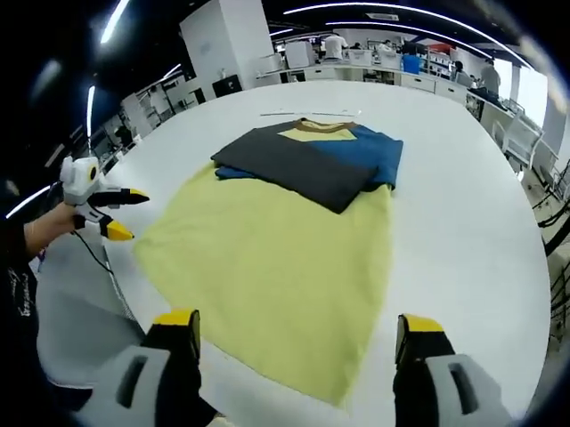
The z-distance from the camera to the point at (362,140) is 0.292 m.
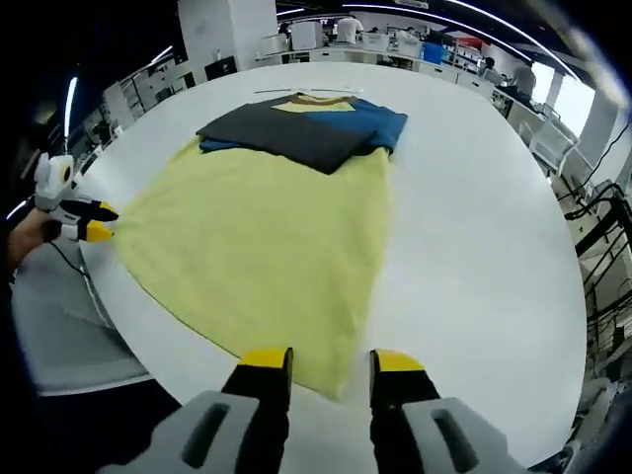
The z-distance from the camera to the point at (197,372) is 0.109 m.
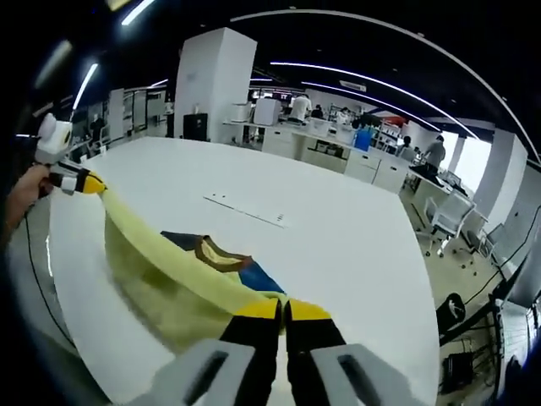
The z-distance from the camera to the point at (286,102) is 4.310 m.
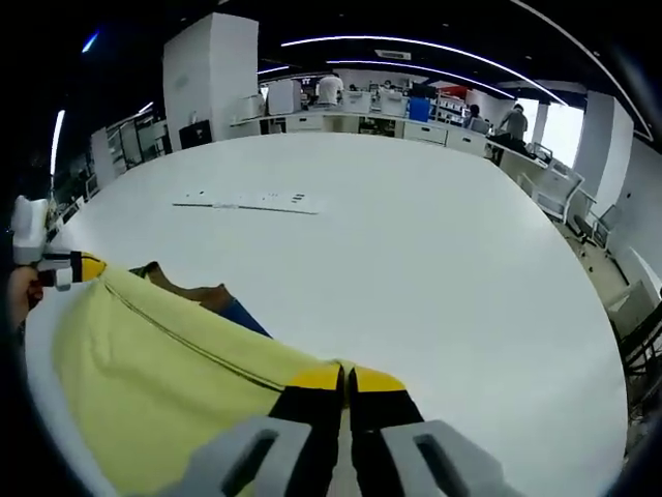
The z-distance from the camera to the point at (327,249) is 0.208 m.
